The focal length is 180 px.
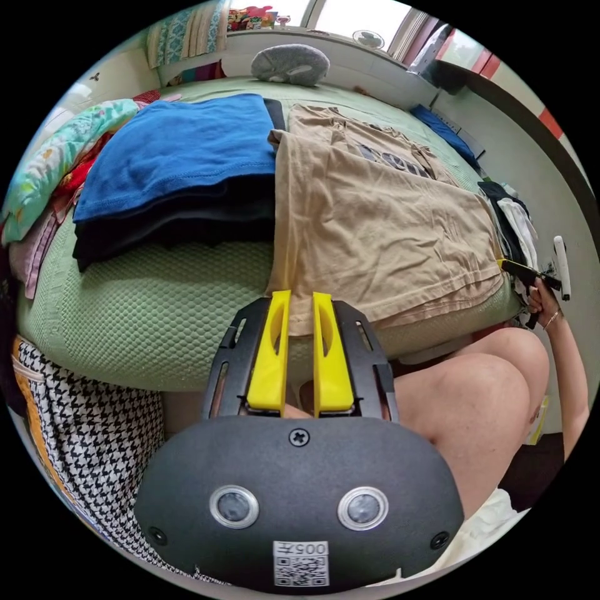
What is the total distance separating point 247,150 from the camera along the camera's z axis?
0.139 metres

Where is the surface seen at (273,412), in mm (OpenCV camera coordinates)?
(-12, 43, 62)

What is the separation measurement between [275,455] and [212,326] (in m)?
0.147

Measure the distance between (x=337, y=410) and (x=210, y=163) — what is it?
0.227m

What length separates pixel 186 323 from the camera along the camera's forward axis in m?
0.153

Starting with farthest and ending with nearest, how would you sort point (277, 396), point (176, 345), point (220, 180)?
point (176, 345) → point (220, 180) → point (277, 396)

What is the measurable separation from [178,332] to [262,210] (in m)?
0.144

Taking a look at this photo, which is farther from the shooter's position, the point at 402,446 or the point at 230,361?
the point at 230,361

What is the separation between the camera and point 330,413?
62mm

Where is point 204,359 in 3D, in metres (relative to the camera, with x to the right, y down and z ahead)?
(-0.104, 0.059, 0.162)

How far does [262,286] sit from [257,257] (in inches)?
1.30

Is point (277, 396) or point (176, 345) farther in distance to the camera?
point (176, 345)

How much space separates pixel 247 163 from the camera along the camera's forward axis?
13.2cm

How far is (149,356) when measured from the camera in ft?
0.466

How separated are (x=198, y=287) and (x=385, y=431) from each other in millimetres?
186

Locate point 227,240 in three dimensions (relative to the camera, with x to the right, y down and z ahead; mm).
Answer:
(-82, -68, 173)

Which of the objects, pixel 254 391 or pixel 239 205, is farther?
pixel 239 205

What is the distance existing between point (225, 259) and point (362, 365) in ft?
0.541

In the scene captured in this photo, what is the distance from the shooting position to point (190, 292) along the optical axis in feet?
0.516

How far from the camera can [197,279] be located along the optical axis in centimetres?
16.1

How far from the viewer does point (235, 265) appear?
0.575 ft

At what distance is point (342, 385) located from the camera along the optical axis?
0.069 m

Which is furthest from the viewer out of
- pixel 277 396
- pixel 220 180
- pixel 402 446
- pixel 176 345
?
pixel 176 345
